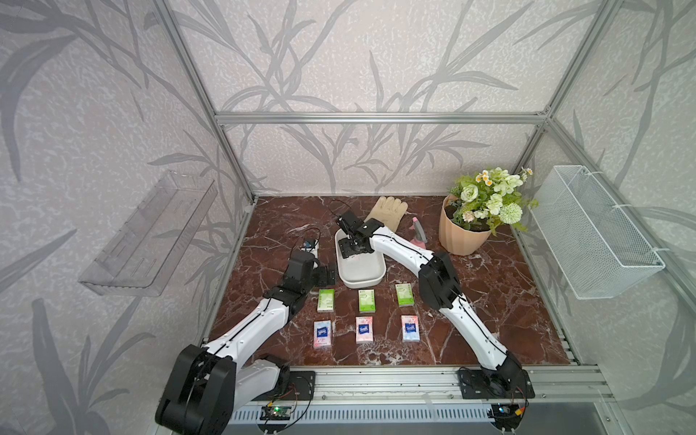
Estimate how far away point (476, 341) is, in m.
0.651
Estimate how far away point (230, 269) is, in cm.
101.6
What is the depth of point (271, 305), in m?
0.580
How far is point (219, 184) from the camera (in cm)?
103.5
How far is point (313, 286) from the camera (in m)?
0.736
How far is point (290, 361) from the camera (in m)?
0.794
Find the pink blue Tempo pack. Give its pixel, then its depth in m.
(322, 329), 0.824 m
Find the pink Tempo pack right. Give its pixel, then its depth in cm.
(364, 324), 83.5 cm
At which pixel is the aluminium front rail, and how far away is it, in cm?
(370, 386), 76.1 cm
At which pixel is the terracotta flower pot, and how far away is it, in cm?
(462, 241), 92.4 cm
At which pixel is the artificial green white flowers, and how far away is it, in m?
(472, 203), 0.839 m
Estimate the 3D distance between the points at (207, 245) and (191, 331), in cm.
28.5
